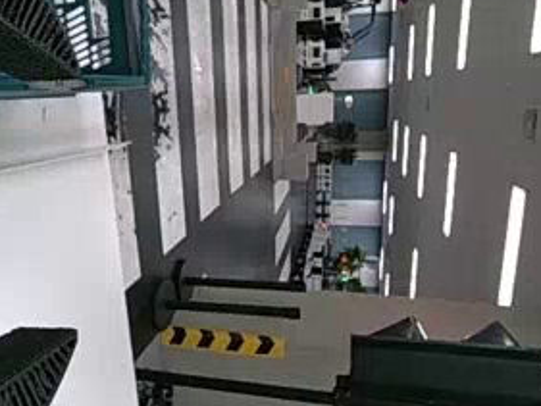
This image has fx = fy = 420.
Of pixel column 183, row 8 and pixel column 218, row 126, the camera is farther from pixel column 218, row 126.
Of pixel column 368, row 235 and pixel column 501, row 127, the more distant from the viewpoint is pixel column 368, row 235.
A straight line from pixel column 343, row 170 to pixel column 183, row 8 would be 1054 centimetres long.
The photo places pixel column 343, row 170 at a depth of 1305 centimetres.
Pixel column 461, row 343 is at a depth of 170 centimetres.
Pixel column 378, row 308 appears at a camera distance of 297 centimetres.
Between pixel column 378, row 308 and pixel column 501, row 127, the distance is 270 centimetres.
